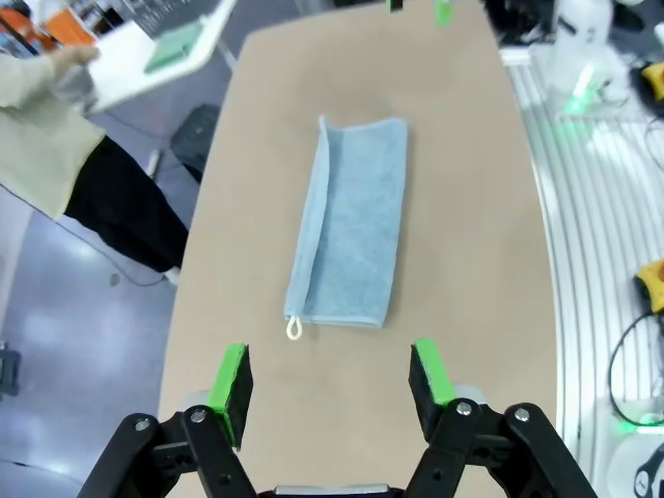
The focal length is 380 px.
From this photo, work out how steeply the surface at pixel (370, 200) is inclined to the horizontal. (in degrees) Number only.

1

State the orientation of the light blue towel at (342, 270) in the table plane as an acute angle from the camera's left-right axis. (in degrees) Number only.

80

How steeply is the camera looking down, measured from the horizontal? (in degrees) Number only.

62

